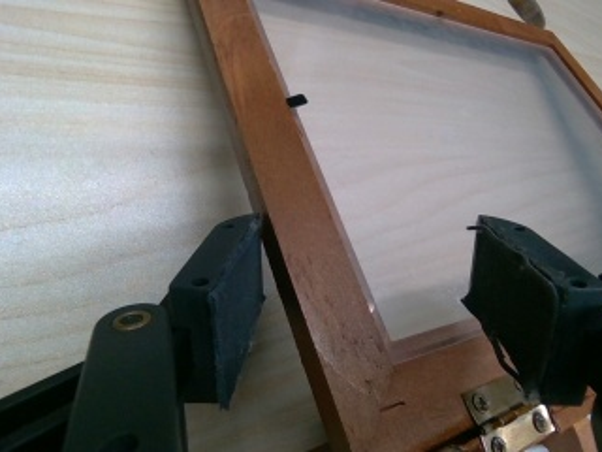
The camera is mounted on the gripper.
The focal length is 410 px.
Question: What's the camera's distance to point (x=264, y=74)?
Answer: Around 11.3 centimetres

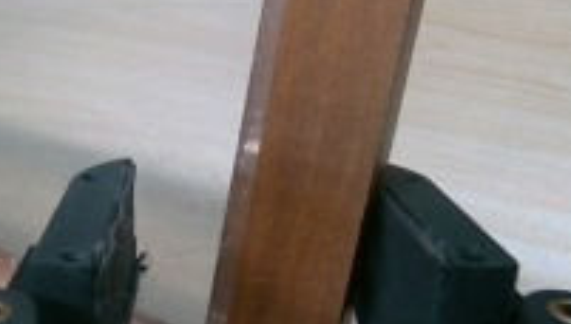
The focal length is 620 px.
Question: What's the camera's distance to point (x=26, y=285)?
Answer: Around 6.8 centimetres

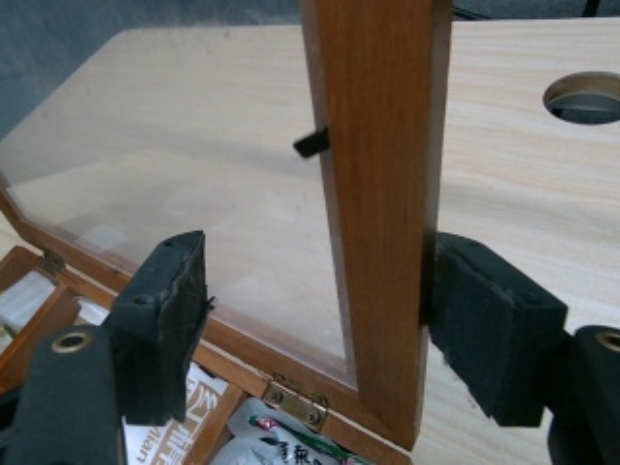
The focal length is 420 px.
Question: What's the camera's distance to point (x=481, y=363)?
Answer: Around 7.6 centimetres

